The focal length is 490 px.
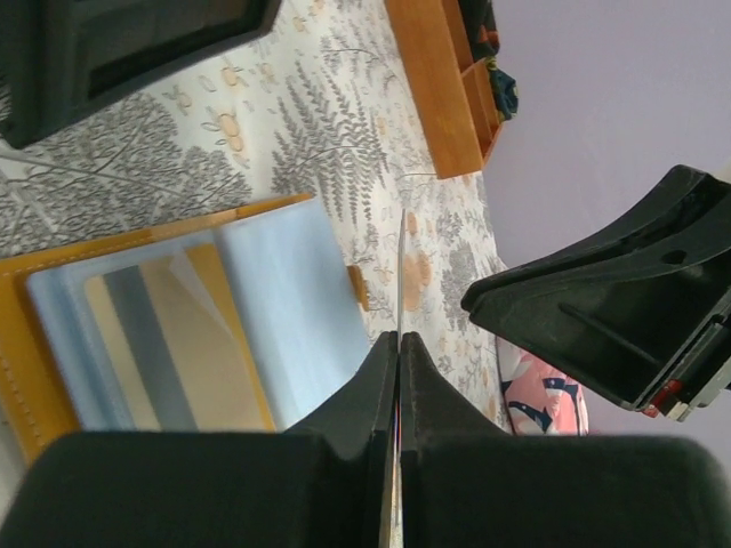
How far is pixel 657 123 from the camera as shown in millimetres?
630

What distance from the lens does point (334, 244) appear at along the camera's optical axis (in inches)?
9.81

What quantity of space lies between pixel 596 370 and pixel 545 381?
1.279 ft

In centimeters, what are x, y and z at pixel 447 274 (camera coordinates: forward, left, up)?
(47.1, -8.0, -0.1)

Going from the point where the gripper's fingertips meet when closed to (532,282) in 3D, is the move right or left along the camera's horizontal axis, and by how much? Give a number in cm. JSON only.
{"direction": "right", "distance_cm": 5.7}

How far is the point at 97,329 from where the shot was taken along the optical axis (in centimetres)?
13.5

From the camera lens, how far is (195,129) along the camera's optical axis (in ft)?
0.652

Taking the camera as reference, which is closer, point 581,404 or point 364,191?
point 364,191

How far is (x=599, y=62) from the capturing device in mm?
650

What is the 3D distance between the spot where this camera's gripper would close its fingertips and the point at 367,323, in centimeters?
15.3

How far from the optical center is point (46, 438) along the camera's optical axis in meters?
0.124

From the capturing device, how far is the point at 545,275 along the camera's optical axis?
195 millimetres

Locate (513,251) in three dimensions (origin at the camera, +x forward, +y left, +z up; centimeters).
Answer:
(73.2, -22.6, 3.4)

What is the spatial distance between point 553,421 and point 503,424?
0.059m

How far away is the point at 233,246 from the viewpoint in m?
0.193

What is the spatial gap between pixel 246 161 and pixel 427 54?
0.935 ft

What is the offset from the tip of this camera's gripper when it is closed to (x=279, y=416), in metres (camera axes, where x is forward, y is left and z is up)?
(0.048, 0.045, -0.036)

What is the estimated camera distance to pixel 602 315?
0.194 metres

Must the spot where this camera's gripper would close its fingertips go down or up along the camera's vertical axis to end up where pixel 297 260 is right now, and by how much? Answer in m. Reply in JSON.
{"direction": "up", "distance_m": 0.026}

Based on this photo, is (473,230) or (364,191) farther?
(473,230)

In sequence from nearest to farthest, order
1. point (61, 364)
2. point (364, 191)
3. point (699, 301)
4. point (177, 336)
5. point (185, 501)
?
point (185, 501)
point (61, 364)
point (177, 336)
point (699, 301)
point (364, 191)

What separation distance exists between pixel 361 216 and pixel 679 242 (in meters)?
0.188

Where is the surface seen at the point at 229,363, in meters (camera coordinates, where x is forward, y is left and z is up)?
(0.177, 0.048, -0.032)

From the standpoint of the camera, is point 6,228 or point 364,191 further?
point 364,191

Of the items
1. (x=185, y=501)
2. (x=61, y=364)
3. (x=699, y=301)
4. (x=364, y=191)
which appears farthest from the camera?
(x=364, y=191)

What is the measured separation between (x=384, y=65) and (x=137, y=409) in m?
0.349

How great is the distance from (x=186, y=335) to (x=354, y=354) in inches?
3.98
